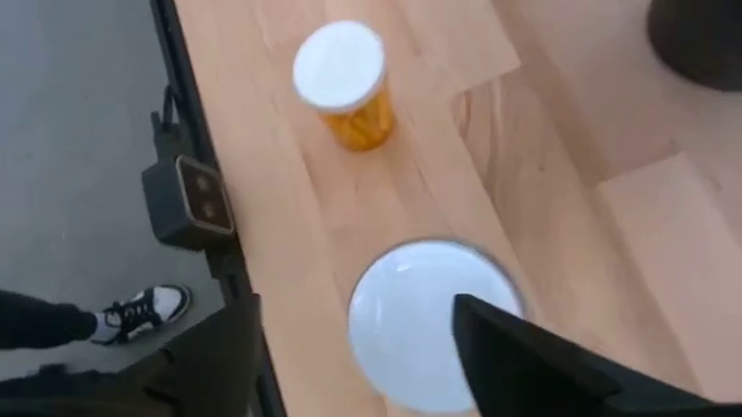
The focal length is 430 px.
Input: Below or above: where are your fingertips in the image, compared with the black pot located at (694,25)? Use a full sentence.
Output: The fingertips appear below the black pot located at (694,25) in the image.
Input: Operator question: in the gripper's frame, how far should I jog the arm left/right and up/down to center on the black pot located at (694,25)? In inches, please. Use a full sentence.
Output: It's 6 inches right and 3 inches up in the gripper's frame.
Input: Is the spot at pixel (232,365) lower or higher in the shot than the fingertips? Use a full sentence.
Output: The spot at pixel (232,365) is lower in the shot.
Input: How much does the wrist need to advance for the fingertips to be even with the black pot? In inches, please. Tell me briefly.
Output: It's 4 inches.
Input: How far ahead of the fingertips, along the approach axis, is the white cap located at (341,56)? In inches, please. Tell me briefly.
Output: The white cap located at (341,56) is 5 inches ahead.
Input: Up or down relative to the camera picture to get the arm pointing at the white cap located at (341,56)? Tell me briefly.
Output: Up, in its own frame.
